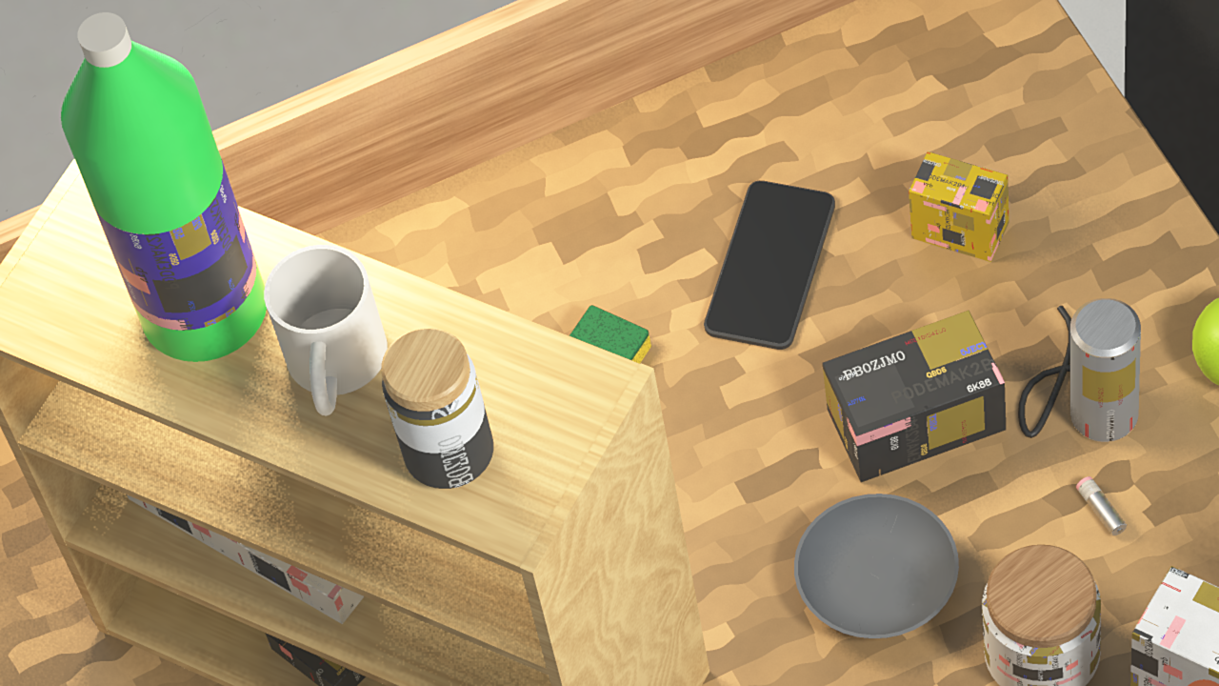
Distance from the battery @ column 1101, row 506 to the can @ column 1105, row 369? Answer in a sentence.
The distance separating the can @ column 1105, row 369 and the battery @ column 1101, row 506 is roughly 0.4 ft.
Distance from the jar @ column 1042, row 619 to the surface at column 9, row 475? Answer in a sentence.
The distance separating the surface at column 9, row 475 and the jar @ column 1042, row 619 is roughly 2.8 ft.
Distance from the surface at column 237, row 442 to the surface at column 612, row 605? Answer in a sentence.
The distance separating the surface at column 612, row 605 and the surface at column 237, row 442 is roughly 1.0 ft.
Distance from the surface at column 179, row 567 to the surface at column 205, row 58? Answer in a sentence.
The distance separating the surface at column 205, row 58 and the surface at column 179, row 567 is roughly 5.0 ft.
